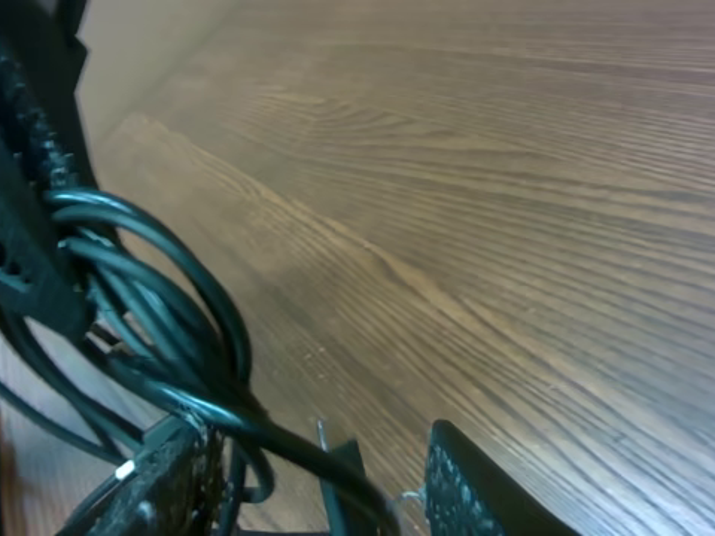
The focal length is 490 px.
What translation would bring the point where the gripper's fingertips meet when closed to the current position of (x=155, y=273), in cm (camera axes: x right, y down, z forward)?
(-4.0, -3.3, 1.1)

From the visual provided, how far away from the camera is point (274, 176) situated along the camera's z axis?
1.616 ft

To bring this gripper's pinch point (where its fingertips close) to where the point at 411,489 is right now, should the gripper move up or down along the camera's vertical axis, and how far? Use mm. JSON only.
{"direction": "down", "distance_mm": 82}

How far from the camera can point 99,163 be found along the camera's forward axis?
2.509 feet

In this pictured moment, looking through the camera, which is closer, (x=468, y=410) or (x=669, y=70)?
(x=468, y=410)

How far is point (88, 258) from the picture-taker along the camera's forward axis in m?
0.104

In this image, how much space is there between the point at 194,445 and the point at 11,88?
0.093 meters

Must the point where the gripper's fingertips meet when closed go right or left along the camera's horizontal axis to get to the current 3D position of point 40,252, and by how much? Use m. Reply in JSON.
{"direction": "left", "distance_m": 0.063}

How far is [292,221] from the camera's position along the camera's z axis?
0.436 meters

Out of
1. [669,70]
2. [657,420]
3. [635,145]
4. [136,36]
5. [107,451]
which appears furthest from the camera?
[136,36]

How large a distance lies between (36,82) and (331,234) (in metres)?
0.297

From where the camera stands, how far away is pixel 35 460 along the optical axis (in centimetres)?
40.9

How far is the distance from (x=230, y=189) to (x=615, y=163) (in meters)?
0.365

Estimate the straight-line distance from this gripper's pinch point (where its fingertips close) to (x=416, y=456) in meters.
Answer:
0.188

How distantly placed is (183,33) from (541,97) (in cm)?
70.6

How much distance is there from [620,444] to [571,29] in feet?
1.123

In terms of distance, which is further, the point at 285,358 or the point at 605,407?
the point at 285,358

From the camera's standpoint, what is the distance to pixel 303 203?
1.455 feet

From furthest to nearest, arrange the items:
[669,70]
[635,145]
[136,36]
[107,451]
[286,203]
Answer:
[136,36]
[286,203]
[107,451]
[669,70]
[635,145]

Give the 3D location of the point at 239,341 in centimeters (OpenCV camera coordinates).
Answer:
(-2.8, 1.7, 11.1)

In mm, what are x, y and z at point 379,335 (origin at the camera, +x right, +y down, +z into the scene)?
(14, 45, 322)

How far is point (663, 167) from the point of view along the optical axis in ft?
0.980

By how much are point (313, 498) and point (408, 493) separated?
2.30 inches

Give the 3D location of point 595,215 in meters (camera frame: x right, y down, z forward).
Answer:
(0.144, -0.032, 0.301)

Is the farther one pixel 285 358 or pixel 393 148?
pixel 393 148

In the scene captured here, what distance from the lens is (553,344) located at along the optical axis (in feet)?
0.875

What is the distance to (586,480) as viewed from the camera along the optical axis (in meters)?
0.225
